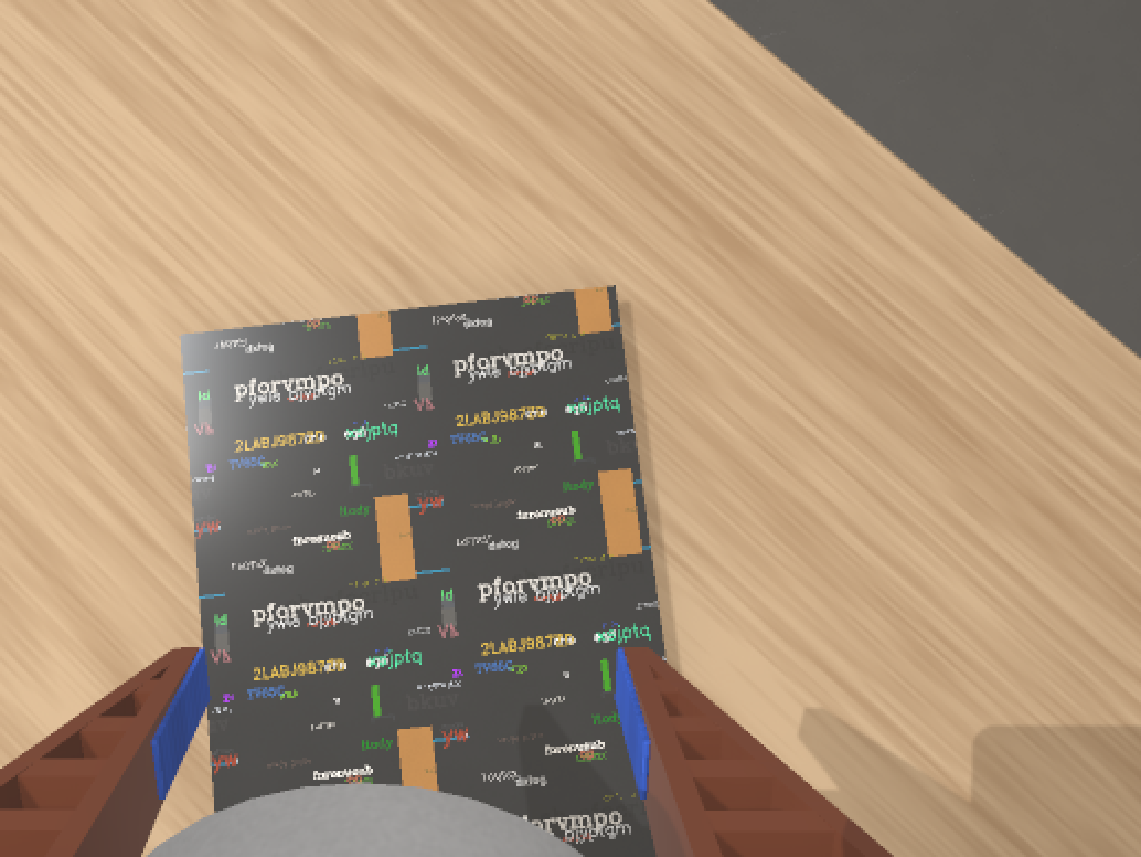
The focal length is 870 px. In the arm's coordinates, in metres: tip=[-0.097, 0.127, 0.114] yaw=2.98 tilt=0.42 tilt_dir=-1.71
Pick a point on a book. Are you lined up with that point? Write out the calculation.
Book: pixel (427, 557)
Where the gripper would land: (440, 596)
Gap right in the image ≈ -0.004 m
Gap up in the image ≈ 0.012 m
Image right, in the arm's axes = (cos(yaw), sin(yaw)) = (cos(2.98), sin(2.98)) = (-0.987, 0.161)
Image up, in the arm's axes = (-sin(yaw), cos(yaw)) = (-0.161, -0.987)
Move = gap right × image right + gap up × image up = -0.004 × (-0.987, 0.161) + 0.012 × (-0.161, -0.987) = (0.002, -0.012) m
Target = tip + move = (-0.097, 0.127) + (0.002, -0.012) = (-0.095, 0.115) m
Distance to move = √(0.002² + (-0.012)²) = 0.012 m
Lined up (within 0.02 m)? 0.012 < 0.02, so yes
